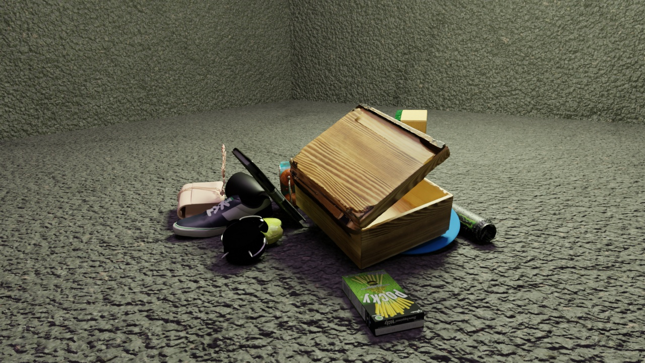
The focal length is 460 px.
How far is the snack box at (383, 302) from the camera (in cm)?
75.3
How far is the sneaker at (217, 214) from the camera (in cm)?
109.1
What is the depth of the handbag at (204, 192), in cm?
118.3
